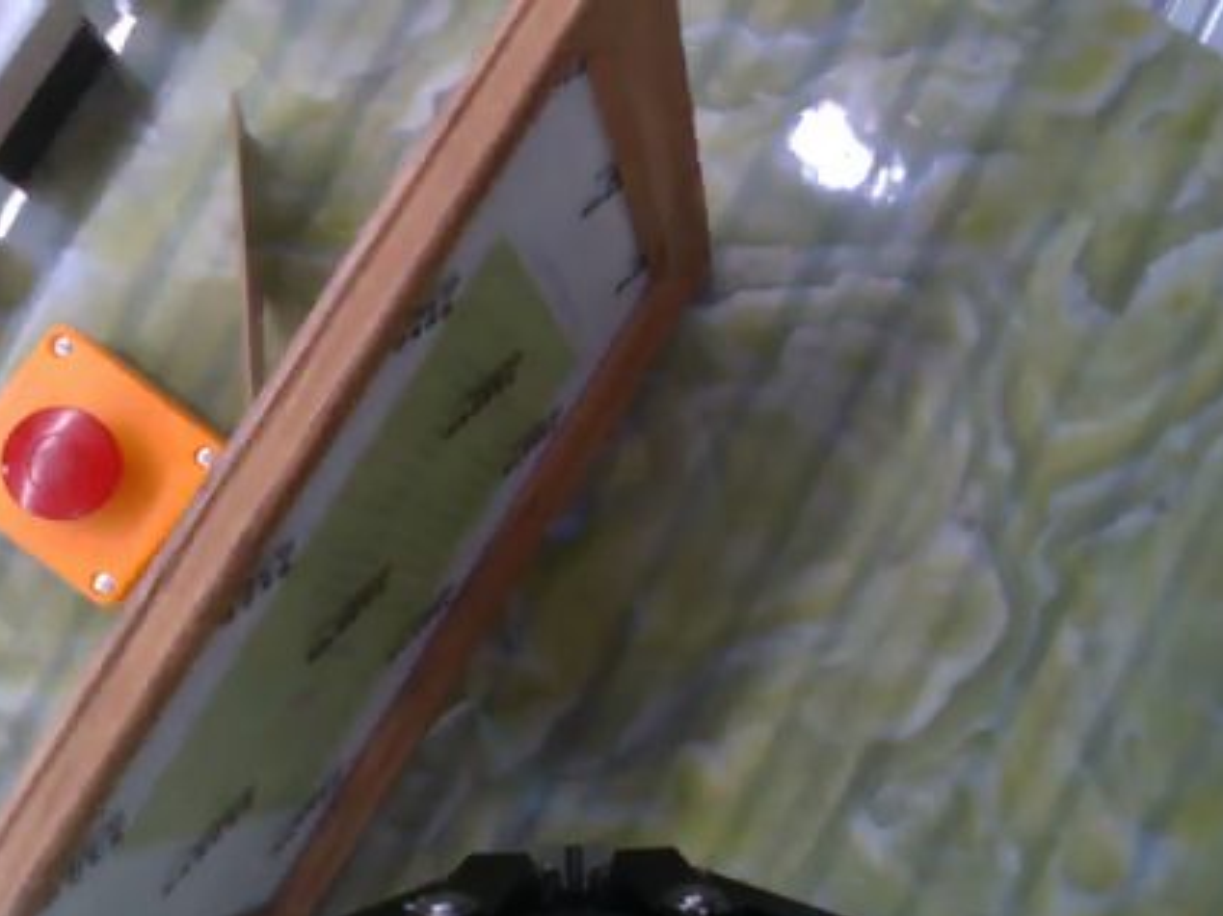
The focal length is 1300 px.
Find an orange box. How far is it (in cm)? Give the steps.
Pixel: (96, 550)
Edges: (20, 546), (148, 382)
Size in pixels = √((148 − 20)² + (546 − 382)²) = 208 px
Real size ≈ 7.6 cm
Distance = focal length × real size / size in pixels = 1300 × 7.6 / 208 = 47.5 cm
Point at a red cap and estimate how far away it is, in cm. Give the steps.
Pixel: (62, 460)
Edges: (63, 408), (63, 518)
Size in pixels = 518 − 408 = 110 px
Real size ≈ 4.0 cm
Distance = focal length × real size / size in pixels = 1300 × 4.0 / 110 = 47.3 cm
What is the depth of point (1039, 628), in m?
0.547
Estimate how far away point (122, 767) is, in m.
0.265
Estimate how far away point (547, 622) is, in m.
0.539
